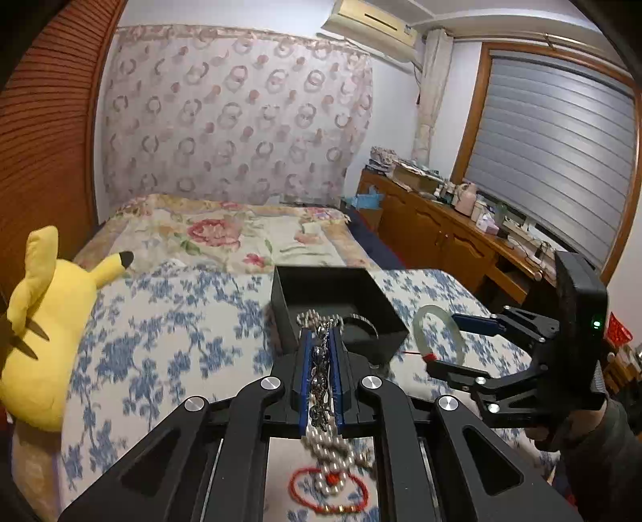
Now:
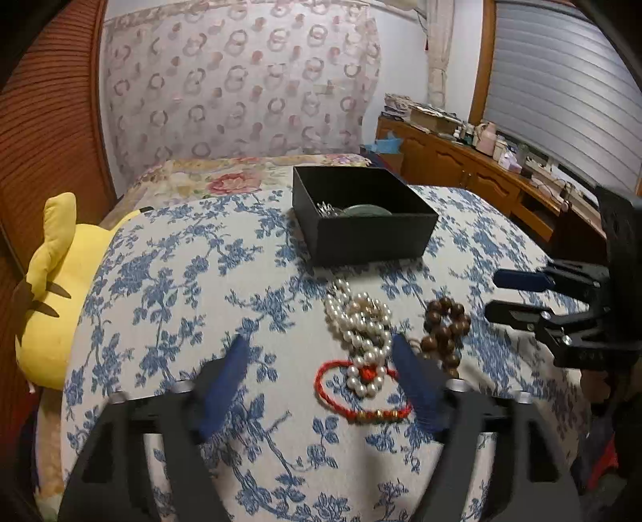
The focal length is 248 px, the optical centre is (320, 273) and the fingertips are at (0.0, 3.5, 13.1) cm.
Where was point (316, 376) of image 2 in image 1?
[290, 479]
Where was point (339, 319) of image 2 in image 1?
[310, 434]
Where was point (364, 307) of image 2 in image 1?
[332, 423]
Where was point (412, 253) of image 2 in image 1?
[380, 360]
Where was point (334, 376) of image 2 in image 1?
[305, 479]
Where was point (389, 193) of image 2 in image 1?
[364, 294]
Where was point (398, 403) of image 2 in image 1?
[356, 499]
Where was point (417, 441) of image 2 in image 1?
out of view
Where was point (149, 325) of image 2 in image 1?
[140, 419]
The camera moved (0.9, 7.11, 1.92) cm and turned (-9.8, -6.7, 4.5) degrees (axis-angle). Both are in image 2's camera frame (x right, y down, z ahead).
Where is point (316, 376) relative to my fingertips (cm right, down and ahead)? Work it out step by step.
Same point in image 1: (290, 479)
Lens distortion: too large to triangulate
Estimated depth ≈ 15.6 cm
Right of the camera ≈ -0.3 cm
Down from the camera ≈ 6.9 cm
Offset = (right, down, depth) - fingertips = (-0.3, 6.9, 15.6) - (0.0, 3.5, 13.1) = (-0.3, 3.4, 2.5) cm
Between the fingers? no
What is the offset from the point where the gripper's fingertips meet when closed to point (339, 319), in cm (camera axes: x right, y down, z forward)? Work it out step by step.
Same point in image 1: (310, 434)
Lens distortion: too large to triangulate
Estimated depth ≈ 17.8 cm
Right of the camera = (x - centre x) * depth / focal length = (339 - 320) * 17.8 / 248 = 1.4 cm
Down from the camera = (y - centre y) * depth / focal length = (319 - 273) * 17.8 / 248 = 3.3 cm
Offset = (right, down, depth) - fingertips = (1.4, 3.3, 17.8) - (0.0, 3.5, 13.1) = (1.4, -0.2, 4.7) cm
Between the fingers? no
